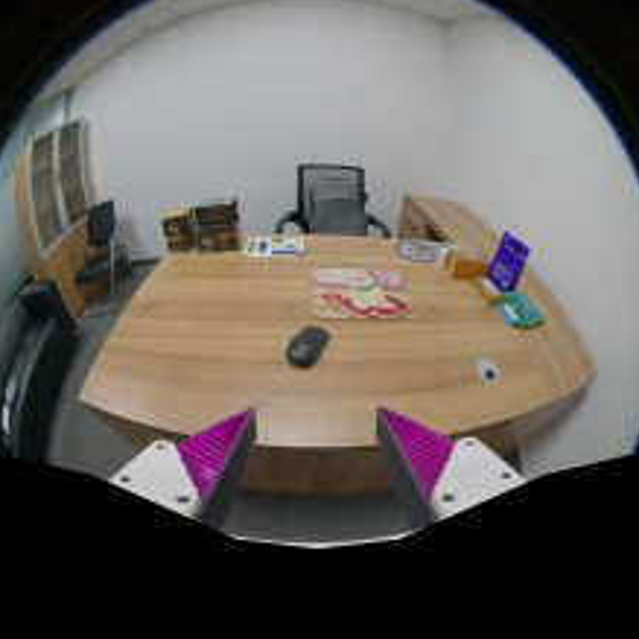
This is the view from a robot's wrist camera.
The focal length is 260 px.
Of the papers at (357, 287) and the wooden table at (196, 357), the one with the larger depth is the papers.
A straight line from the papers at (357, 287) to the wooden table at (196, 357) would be 439 mm long.
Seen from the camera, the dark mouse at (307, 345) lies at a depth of 488 mm.
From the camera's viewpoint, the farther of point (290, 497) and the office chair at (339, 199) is the office chair at (339, 199).
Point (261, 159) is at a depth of 1611 mm.
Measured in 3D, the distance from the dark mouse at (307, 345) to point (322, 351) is 41 mm.
